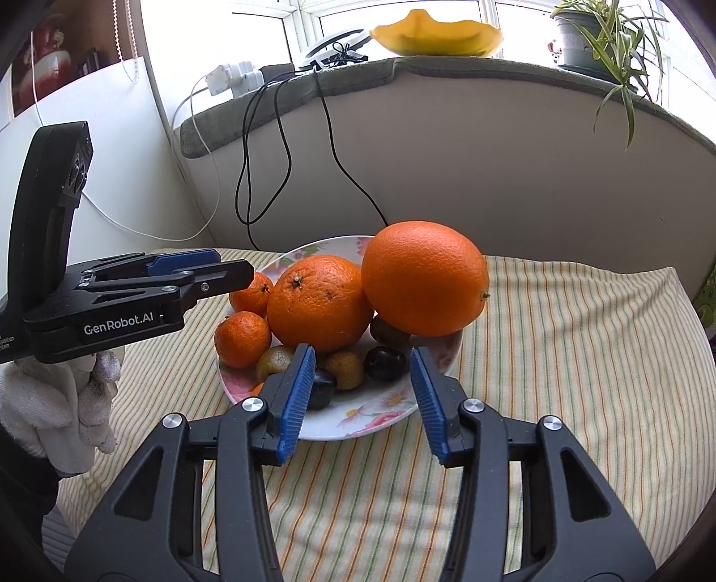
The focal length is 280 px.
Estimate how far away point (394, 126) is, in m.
0.314
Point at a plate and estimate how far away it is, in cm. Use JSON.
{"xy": [361, 411], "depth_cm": 14.2}
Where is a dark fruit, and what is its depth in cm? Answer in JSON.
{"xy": [384, 364], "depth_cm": 15.9}
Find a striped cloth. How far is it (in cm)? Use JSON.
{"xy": [364, 512], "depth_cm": 11.4}
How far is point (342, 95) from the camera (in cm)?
29.9
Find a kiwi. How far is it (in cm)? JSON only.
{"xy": [344, 364], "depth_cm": 16.1}
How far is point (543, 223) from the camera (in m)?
0.335
